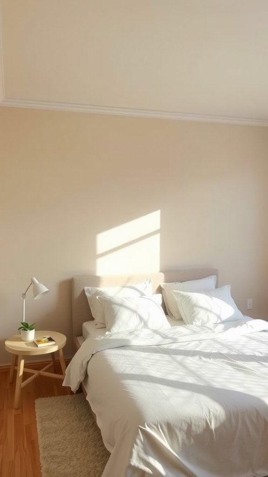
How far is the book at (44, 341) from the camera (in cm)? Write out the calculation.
Edge pixels: (34, 343), (55, 340)
Actual span ≈ 17.1 cm
Span in pixels = √((55 − 34)² + (343 − 340)²) = 21 px
Focal length ≈ 410 px
Distance = focal length × actual span ÷ span in pixels = 410 × 17.1 ÷ 21 = 333.9 cm
